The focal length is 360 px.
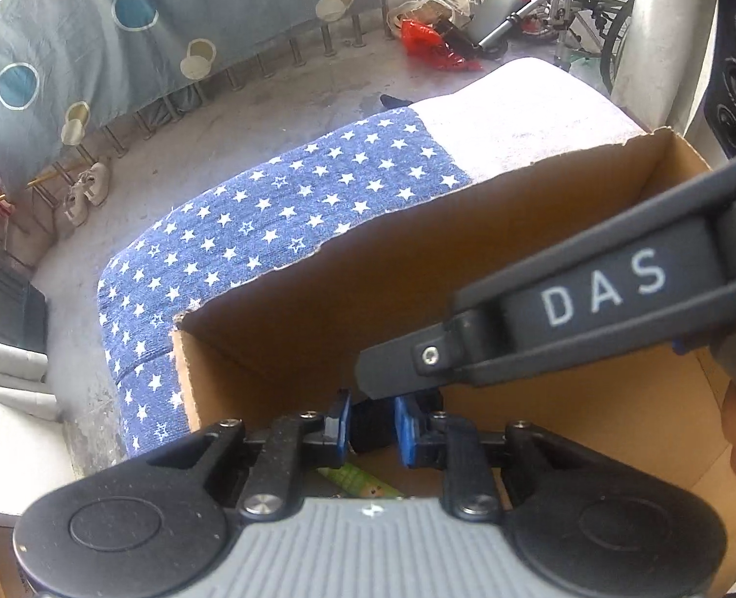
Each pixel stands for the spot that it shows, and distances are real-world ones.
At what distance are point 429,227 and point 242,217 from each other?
0.215 m

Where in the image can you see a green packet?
(361,482)

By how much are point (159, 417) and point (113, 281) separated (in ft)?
0.548

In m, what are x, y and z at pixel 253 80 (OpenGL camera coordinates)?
(-0.513, 0.988, -1.366)

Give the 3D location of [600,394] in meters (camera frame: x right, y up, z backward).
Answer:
(0.159, -0.064, -0.206)

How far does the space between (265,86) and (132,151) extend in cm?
66.1

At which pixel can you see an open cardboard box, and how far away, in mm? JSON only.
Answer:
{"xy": [369, 282], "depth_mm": 183}

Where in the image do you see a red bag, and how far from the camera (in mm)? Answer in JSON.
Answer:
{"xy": [431, 45], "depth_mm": 1114}

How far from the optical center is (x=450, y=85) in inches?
46.91

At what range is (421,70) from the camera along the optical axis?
1254 mm

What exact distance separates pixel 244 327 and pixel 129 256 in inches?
9.63

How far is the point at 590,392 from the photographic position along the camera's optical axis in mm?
208

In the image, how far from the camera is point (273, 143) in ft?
3.716

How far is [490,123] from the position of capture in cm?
35.1

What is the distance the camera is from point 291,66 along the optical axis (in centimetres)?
138.7

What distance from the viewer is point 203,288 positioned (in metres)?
0.287

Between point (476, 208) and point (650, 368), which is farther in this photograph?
point (650, 368)

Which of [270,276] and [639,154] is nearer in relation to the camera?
[270,276]

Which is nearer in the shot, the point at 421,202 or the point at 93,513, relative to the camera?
the point at 93,513

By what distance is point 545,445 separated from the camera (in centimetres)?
8.0
